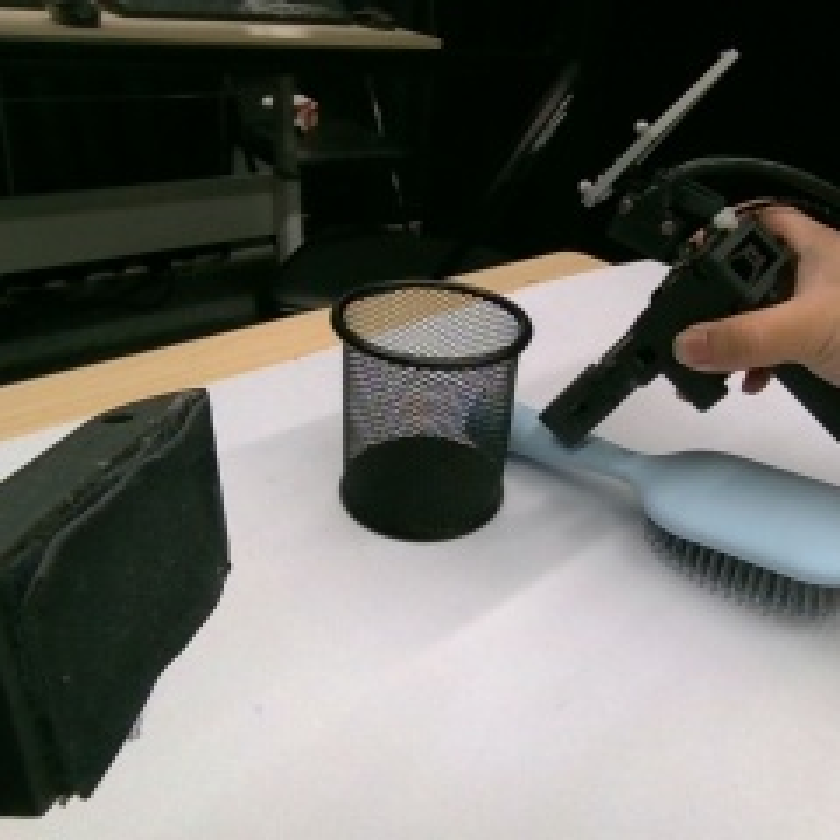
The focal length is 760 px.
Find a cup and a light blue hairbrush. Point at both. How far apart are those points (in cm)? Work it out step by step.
Cup: at (435, 337), depth ~ 38.7 cm
Light blue hairbrush: at (782, 540), depth ~ 33.3 cm
Difference in the image plane ~ 18.5 cm
Depth difference = 38.7 - 33.3 = 5.4 cm
Total distance = sqrt(difference in the image plane**2 + depth difference**2) = sqrt(18.5**2 + 5.4**2) = 19.3 cm
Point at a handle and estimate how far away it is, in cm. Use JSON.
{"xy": [838, 407], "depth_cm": 33.7}
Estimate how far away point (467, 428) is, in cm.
33.4
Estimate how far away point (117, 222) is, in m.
1.59
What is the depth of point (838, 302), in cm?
29.9
